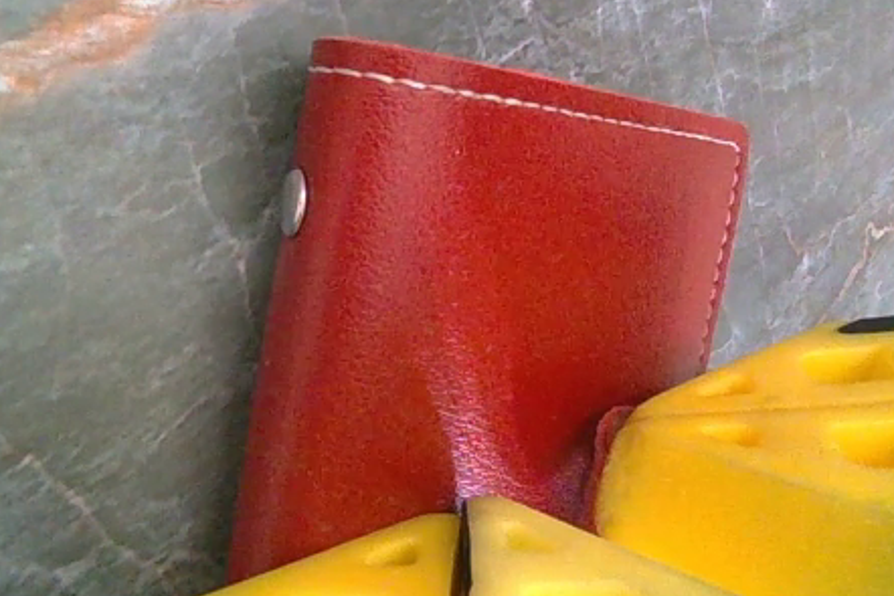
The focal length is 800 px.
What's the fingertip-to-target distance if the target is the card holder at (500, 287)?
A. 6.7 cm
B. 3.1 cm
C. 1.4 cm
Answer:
B
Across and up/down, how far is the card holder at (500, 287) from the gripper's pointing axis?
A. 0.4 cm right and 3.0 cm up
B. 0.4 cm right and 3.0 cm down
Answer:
A
